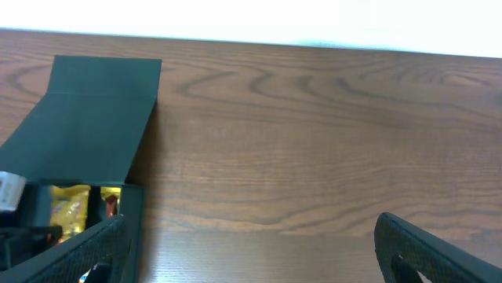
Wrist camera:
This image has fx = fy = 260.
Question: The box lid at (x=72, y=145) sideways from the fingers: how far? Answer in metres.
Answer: For the box lid at (x=72, y=145): 0.269m left.

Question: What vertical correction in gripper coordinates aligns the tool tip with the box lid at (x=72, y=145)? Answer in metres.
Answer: It's 0.094m down.

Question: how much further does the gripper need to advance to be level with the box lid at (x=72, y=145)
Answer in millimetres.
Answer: About 271mm along the axis.

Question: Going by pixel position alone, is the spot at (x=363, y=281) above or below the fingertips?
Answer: The spot at (x=363, y=281) appears below the fingertips in the frame.

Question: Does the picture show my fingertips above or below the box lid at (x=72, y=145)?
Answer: The fingertips appear below the box lid at (x=72, y=145) in the picture.

